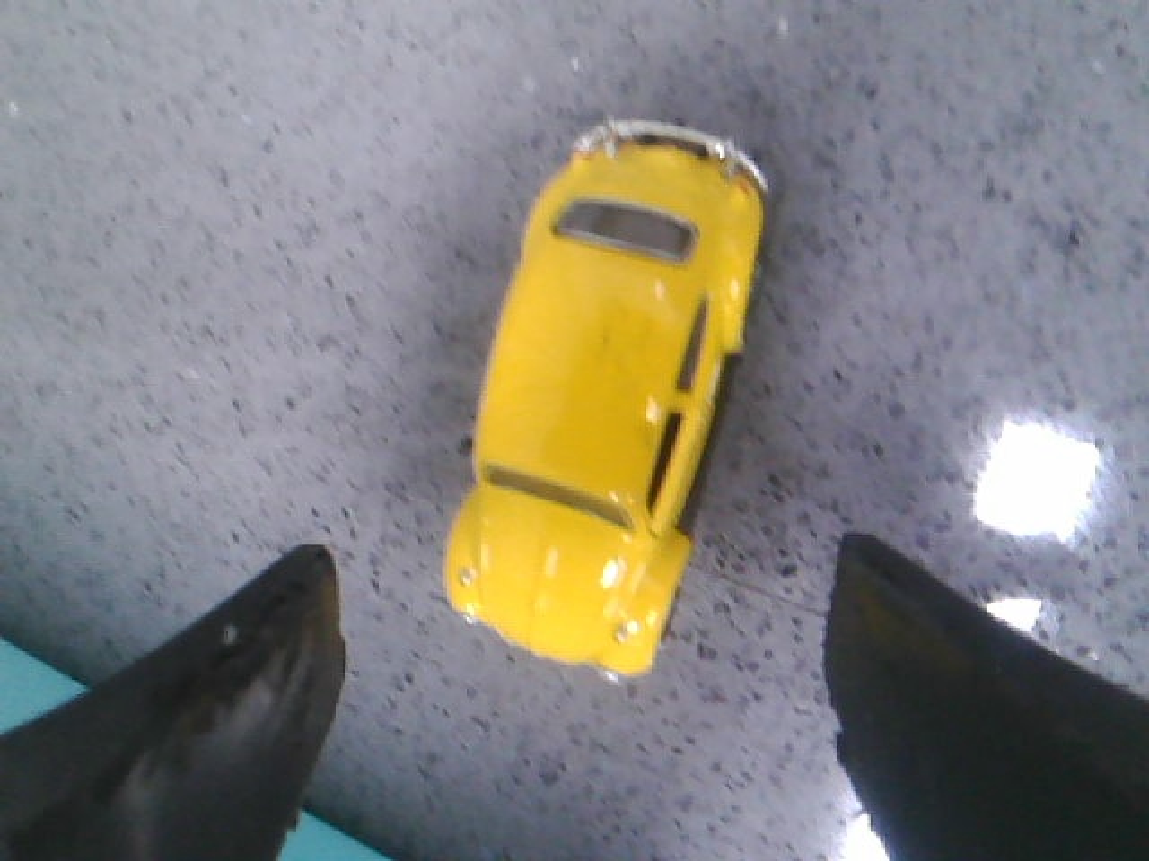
If you measured the yellow beetle with a tape, what would you get along its longest side? No need to be exact. around 4 inches
Is the yellow beetle's width under 0.79 inches? no
